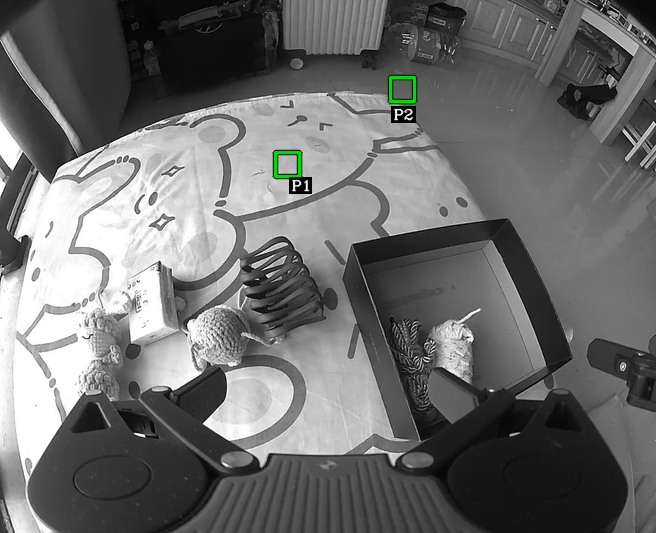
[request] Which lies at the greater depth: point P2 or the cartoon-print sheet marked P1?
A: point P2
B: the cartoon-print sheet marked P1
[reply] A: point P2
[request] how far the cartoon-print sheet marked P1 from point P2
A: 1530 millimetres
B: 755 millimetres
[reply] B: 755 millimetres
